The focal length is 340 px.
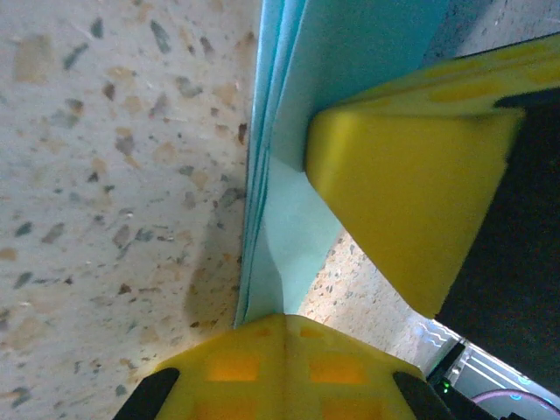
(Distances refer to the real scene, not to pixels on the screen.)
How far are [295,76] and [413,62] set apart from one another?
0.042 metres

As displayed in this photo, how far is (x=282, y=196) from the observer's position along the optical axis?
0.243ft

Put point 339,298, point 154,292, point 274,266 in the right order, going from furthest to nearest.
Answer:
point 339,298 → point 274,266 → point 154,292

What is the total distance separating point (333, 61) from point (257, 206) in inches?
1.27

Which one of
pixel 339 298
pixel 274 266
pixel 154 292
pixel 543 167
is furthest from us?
pixel 339 298

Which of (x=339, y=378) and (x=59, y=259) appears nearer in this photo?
(x=59, y=259)

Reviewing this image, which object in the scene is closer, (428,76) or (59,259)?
(59,259)

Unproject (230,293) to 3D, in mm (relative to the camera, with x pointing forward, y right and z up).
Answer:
(75, -11, -19)

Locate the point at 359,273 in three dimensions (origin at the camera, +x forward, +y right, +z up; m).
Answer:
(0.121, 0.028, -0.023)

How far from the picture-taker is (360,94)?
0.074 m

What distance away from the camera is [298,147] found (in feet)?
0.233

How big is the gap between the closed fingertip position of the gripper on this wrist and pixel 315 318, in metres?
0.021

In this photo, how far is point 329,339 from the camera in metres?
0.076

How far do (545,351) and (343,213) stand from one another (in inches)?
1.47

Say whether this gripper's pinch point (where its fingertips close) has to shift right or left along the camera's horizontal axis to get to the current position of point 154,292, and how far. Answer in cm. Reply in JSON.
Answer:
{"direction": "left", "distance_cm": 2.3}

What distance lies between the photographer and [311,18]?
5.9 cm

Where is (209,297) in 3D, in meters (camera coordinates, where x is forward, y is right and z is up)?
(0.071, -0.015, -0.018)

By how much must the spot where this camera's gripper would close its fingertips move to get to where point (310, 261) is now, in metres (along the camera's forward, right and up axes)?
(0.000, 0.007, 0.020)

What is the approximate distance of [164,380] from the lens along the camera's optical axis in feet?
0.199

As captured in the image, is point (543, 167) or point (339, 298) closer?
point (543, 167)

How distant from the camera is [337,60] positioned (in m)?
0.067

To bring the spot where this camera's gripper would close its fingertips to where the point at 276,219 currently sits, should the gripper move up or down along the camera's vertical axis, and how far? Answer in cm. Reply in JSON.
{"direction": "up", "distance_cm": 3.2}

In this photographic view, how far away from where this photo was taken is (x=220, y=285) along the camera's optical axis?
0.071 meters

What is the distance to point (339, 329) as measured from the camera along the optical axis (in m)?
0.128

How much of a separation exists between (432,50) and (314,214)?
58 mm
